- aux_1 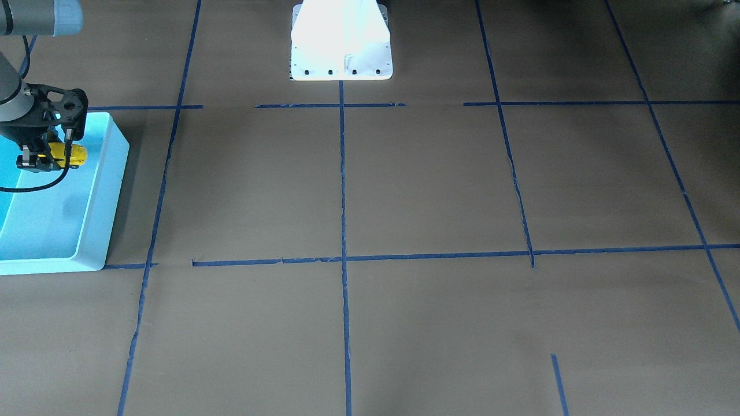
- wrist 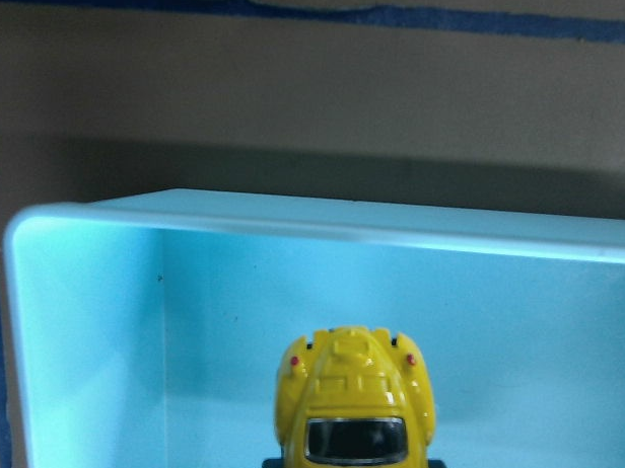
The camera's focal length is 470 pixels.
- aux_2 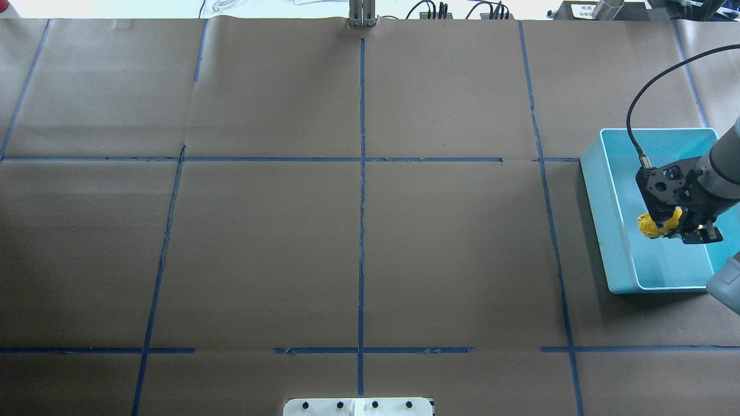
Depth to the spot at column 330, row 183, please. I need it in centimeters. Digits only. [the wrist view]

24.8

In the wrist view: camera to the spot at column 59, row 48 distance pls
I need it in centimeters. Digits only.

24.7

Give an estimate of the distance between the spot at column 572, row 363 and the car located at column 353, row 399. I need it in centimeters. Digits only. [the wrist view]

18.4

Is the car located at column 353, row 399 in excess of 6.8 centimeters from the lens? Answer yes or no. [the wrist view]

Yes.

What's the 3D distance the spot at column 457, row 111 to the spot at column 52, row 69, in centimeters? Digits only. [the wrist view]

21.5

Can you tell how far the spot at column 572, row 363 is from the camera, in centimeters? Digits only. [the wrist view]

25.5

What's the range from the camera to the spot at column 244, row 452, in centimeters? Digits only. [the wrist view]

28.8

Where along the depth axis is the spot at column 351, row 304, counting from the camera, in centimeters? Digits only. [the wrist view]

25.8

